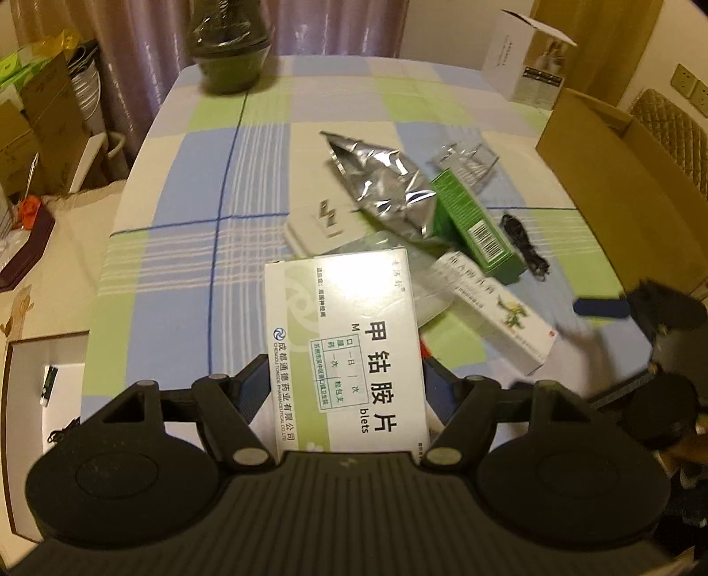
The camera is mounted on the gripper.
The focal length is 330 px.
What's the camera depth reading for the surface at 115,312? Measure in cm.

24.5cm

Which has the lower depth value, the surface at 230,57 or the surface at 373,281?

the surface at 373,281

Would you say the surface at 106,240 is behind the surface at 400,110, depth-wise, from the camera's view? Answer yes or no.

yes

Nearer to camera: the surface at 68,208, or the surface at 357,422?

the surface at 357,422

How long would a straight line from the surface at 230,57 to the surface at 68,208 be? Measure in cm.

66.7cm

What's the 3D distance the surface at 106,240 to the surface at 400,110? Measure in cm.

67.1cm

